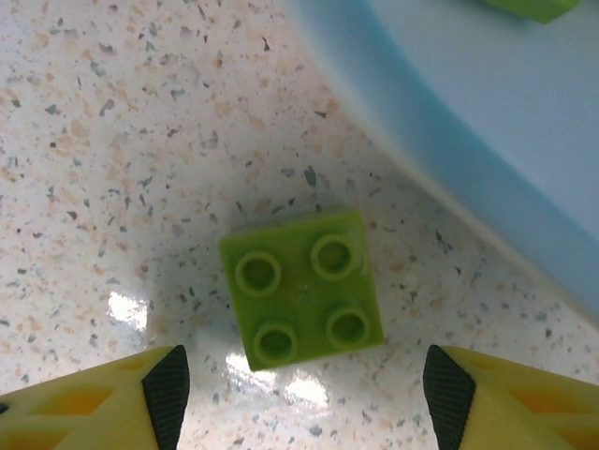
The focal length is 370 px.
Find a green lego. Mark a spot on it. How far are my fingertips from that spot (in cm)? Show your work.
Where the fingertips would meet: pixel (306, 365), depth ≈ 9.3 cm
Green lego: pixel (301, 288), depth ≈ 8.0 cm
Forward = object depth - fingertip depth = 8.0 - 9.3 = -1.3 cm
Right of the fingertips ≈ -0.1 cm
Down from the fingertips ≈ -2.2 cm
Straight-line distance = sqrt(forward^2 + right^2 + down^2) = sqrt((-1.3)^2 + (-0.1)^2 + (-2.2)^2) = 2.6 cm
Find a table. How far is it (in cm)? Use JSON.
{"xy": [112, 141], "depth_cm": 9.3}
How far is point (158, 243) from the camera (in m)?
0.097
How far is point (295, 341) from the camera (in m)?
0.079
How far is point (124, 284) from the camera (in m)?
0.099
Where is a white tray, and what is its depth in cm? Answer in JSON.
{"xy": [449, 131], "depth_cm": 9.2}
